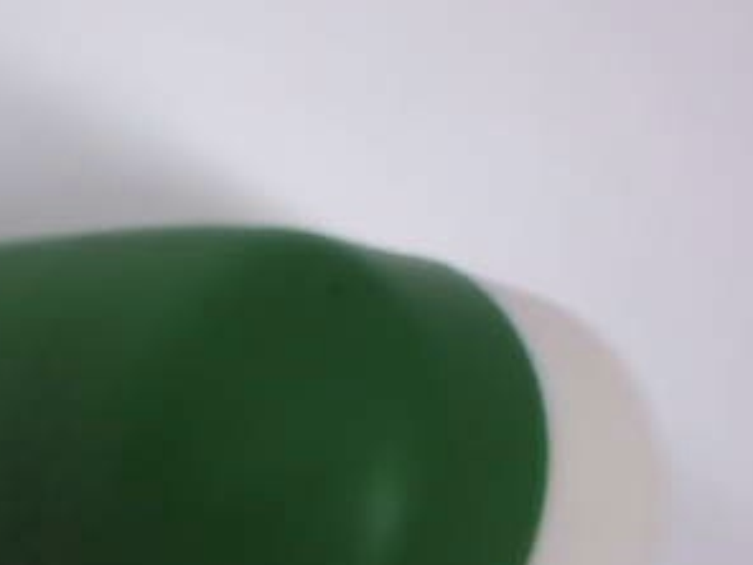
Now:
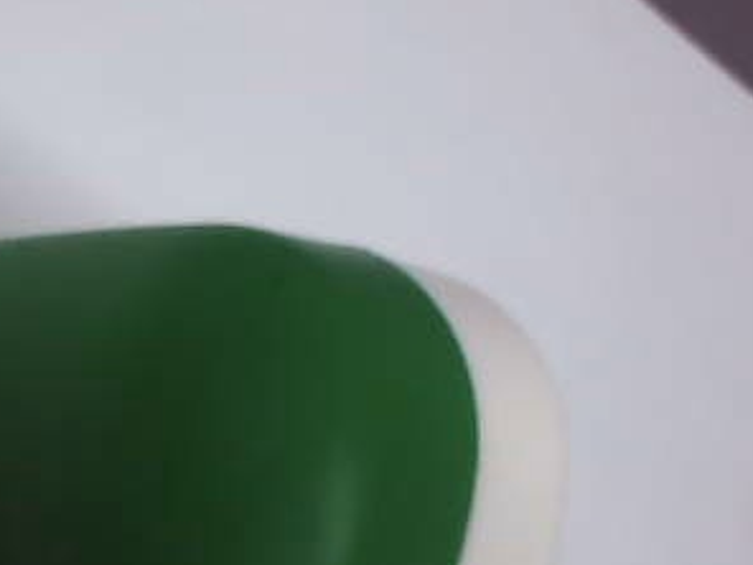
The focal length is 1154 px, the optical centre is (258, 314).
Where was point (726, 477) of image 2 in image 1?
out of view
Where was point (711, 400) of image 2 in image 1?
out of view
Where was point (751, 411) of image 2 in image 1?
out of view
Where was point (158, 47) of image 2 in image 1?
out of view
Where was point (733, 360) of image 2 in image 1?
out of view
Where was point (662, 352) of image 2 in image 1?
out of view
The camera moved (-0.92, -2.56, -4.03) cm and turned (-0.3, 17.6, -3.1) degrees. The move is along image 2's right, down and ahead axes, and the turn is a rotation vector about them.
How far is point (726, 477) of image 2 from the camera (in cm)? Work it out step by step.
Match in image 1: out of view, so can't triangulate
Depth ≈ 28.3 cm
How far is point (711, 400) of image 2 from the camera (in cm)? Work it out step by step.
Match in image 1: out of view, so can't triangulate
Depth ≈ 27.9 cm
